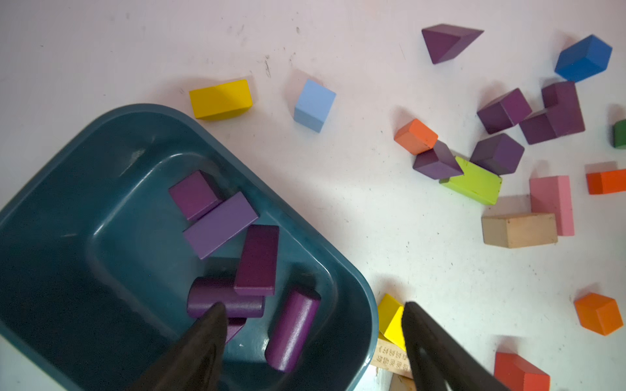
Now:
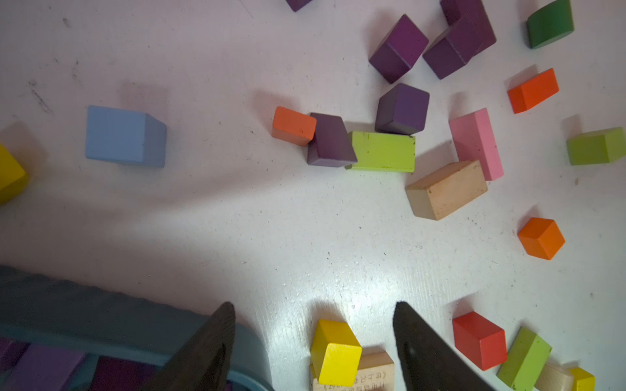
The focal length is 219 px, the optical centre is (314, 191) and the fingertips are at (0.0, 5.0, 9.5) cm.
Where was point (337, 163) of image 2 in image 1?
[442, 171]
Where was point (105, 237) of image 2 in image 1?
[269, 163]
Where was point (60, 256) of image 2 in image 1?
[240, 165]
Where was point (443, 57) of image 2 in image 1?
[537, 128]
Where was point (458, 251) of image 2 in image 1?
[515, 291]
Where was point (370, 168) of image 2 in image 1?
[460, 188]
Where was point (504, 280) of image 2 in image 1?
[553, 340]
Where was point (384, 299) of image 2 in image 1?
[442, 302]
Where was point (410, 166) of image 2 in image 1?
[493, 200]
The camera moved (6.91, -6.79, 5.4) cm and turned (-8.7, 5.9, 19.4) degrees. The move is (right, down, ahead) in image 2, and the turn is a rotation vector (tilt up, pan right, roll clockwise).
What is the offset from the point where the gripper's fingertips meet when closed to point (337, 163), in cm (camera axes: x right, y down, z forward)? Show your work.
Same point in image 1: (442, 171)
Lens distortion: small
Corrected for the turn = (442, 171) rotated by (8.7, -5.9, -19.4) degrees = (399, 102)
Shift in x = 399 - 337 = 62 px
Pixels from centre = 399 - 314 = 85 px
Depth = (focal length · move right - pixels from centre · move ahead) / shift = (219 · 6.91 - 85 · 5.4) / 62 = (1513.29 - 459) / 62 = 1054.29 / 62 = 17.0 cm
Right of the camera ≈ 1.8 cm
Down from the camera ≈ -2.0 cm
From the fingertips = (right, down, depth) - fingertips = (1.8, -2.0, 17.0) - (0.0, 5.0, 9.5) = (1.8, -7.0, 7.5) cm
If I closed now, would that point be between the fingertips? no
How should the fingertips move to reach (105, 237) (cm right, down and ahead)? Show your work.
Same point in image 1: (269, 163)
Lens distortion: small
Corrected for the turn = (269, 163) rotated by (8.7, -5.9, -19.4) degrees = (231, 149)
Shift in x = 231 - 105 = 126 px
Pixels from centre = 231 - 314 = -83 px
Depth = (focal length · move right - pixels from centre · move ahead) / shift = (219 · 6.91 - (-83) · 5.4) / 126 = (1513.29 - (-448.2)) / 126 = 1961.49 / 126 = 15.6 cm
Right of the camera ≈ -14.9 cm
Down from the camera ≈ 3.1 cm
From the fingertips = (right, down, depth) - fingertips = (-14.9, 3.1, 15.6) - (0.0, 5.0, 9.5) = (-14.9, -1.9, 6.1) cm
If I closed now, would that point be between the fingertips? no
